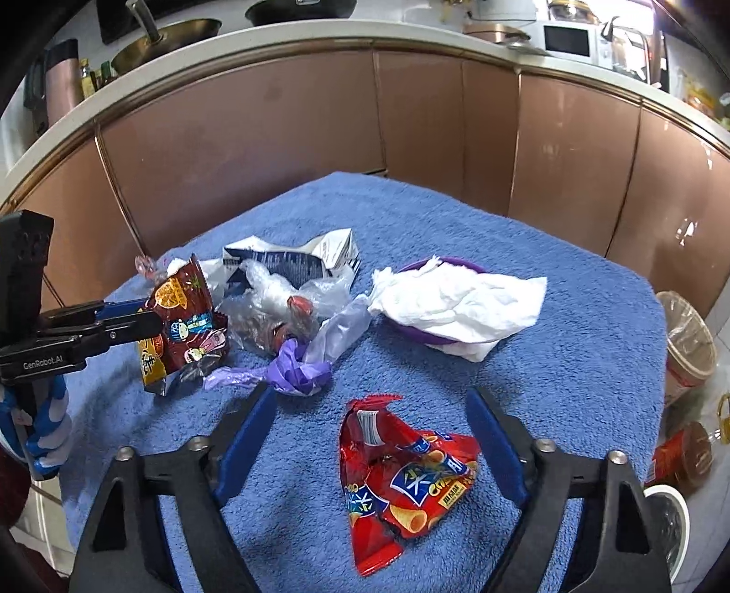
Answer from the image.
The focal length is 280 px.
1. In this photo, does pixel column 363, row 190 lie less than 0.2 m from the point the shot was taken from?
no
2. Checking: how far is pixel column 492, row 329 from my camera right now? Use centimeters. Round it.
Close to 13 cm.
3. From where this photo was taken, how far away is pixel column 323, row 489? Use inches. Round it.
Depth: 5 in.
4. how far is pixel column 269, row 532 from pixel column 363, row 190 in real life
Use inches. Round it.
About 17 in.
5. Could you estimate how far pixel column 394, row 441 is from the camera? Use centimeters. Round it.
9 cm or so.
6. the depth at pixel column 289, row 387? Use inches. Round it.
Maybe 6 in.
